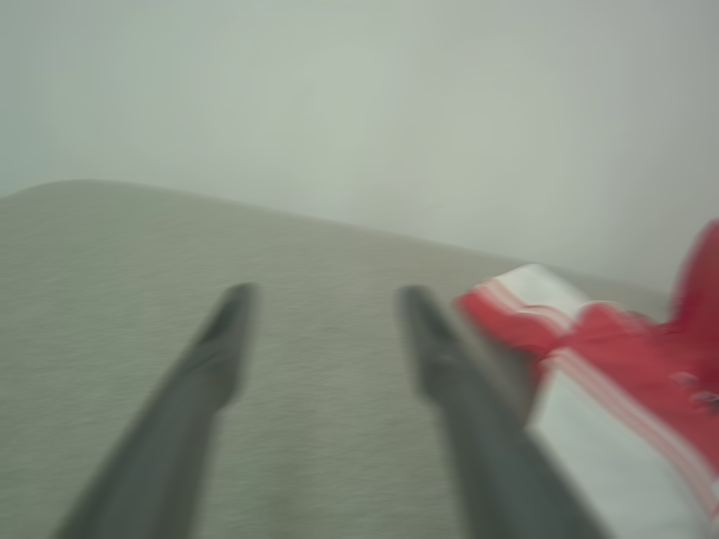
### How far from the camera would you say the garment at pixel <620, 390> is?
248 millimetres

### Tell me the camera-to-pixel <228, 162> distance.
585 millimetres

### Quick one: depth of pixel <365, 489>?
195 millimetres

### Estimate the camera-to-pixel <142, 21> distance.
469 millimetres

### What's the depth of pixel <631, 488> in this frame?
223 millimetres

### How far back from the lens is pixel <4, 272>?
240 millimetres

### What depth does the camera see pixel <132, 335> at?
224 millimetres

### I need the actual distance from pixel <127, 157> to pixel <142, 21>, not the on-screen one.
206 millimetres

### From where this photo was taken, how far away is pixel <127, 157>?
557 millimetres

